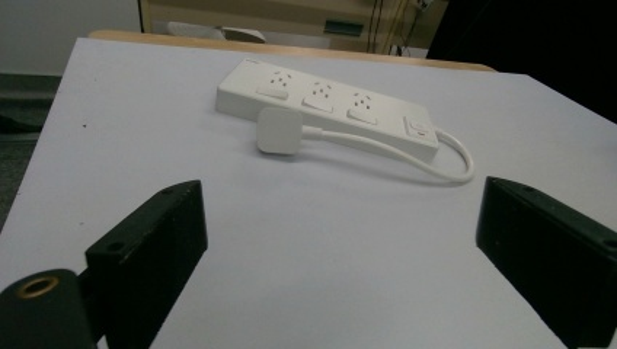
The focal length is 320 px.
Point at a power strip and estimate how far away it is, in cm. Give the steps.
Pixel: (341, 108)
Endpoints: (224, 82), (435, 135)
Size in the image = √((435 - 224)² + (135 - 82)²) = 218 px
Actual size ≈ 20.9 cm
Distance = focal length × actual size / size in the image = 320 × 20.9 / 218 = 30.7 cm
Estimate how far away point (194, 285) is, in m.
0.168
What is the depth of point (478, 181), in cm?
30.9
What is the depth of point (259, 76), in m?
0.323
